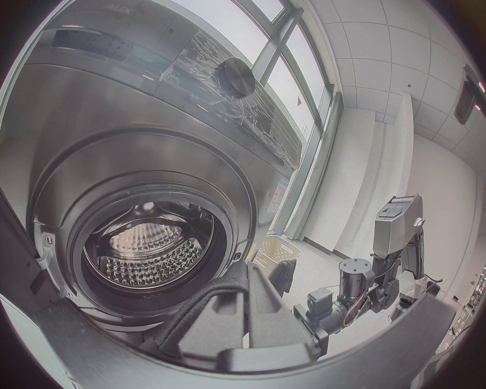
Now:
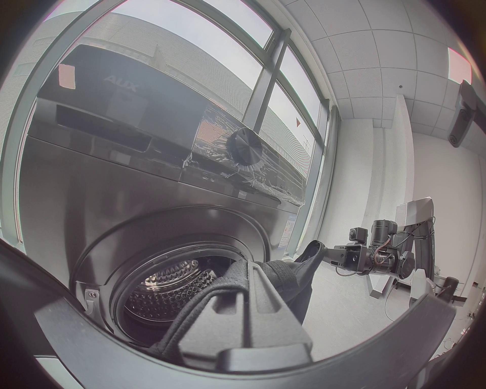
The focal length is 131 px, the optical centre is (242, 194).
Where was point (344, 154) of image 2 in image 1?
[342, 141]
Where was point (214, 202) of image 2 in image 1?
[195, 133]
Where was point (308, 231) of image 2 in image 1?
[298, 213]
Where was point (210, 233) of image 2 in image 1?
[185, 172]
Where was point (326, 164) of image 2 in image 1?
[322, 149]
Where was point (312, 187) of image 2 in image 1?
[306, 170]
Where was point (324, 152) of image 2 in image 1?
[322, 136]
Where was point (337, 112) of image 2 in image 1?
[340, 99]
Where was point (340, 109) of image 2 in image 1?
[344, 96]
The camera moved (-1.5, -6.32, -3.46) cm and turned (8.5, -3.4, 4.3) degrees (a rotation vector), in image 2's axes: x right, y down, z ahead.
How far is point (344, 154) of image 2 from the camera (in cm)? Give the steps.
In image 1: (342, 141)
Lens distortion: too large to triangulate
Estimated depth ≈ 189.0 cm
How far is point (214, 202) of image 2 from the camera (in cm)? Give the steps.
In image 1: (195, 133)
Lens distortion: too large to triangulate
Estimated depth ≈ 19.5 cm
